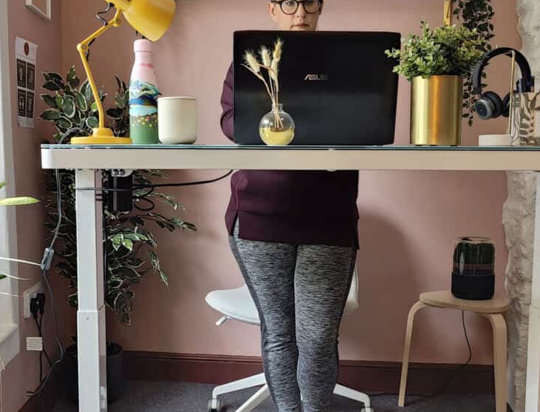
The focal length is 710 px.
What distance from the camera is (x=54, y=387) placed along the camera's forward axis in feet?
9.38

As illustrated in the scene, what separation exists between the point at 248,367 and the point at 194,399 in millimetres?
315

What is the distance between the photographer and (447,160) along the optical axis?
151 centimetres

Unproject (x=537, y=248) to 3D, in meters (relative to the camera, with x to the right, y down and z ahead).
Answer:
(0.64, 0.10, 1.69)

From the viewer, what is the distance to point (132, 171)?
210 cm

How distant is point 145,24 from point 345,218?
0.80 meters

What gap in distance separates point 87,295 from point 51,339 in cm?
140

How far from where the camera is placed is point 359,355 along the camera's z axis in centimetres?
314

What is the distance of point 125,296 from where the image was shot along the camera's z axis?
288 cm

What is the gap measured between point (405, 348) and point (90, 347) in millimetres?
1595

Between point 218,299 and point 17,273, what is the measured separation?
2.41ft

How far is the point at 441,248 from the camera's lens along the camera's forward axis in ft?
10.2

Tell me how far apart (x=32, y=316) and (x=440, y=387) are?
1741 millimetres

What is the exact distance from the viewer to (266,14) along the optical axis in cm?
309

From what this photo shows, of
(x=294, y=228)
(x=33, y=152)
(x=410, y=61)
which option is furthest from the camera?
(x=33, y=152)

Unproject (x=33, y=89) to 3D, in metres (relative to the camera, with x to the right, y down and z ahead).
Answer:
(-0.91, -0.45, 2.72)

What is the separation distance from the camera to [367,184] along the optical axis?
10.2 ft

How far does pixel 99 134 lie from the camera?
1.65 m

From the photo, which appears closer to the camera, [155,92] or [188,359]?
[155,92]

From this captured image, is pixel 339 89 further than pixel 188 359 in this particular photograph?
No

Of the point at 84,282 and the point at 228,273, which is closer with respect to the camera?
the point at 84,282

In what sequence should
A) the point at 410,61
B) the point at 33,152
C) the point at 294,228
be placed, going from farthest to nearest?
the point at 33,152, the point at 294,228, the point at 410,61

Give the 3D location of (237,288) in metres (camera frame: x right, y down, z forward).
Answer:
(-0.14, 0.36, 3.08)
